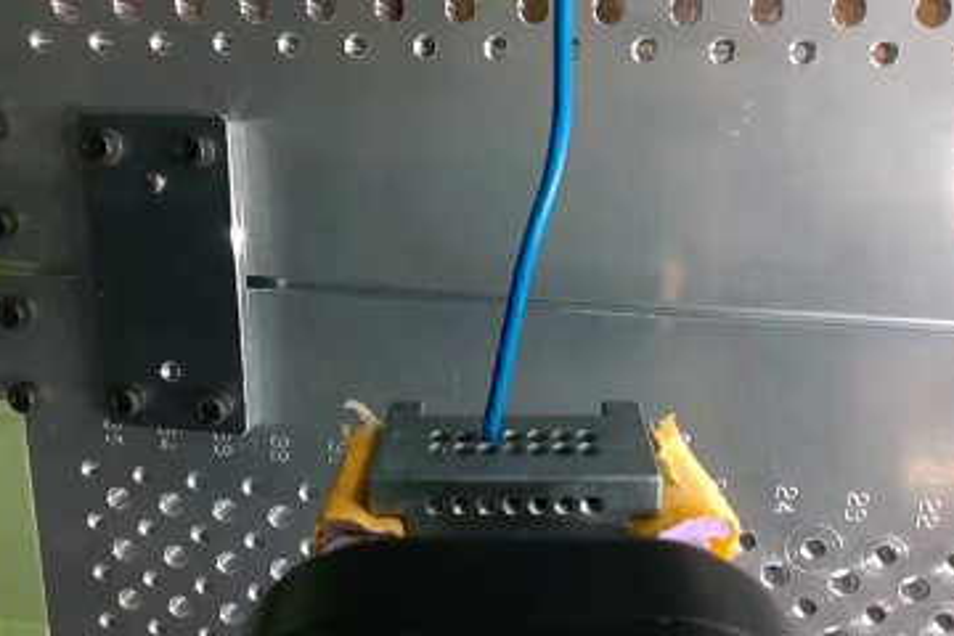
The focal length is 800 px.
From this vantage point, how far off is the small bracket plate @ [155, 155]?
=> About 24.0 cm from the camera.
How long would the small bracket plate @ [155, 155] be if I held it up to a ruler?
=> I'd guess 9.8 cm.
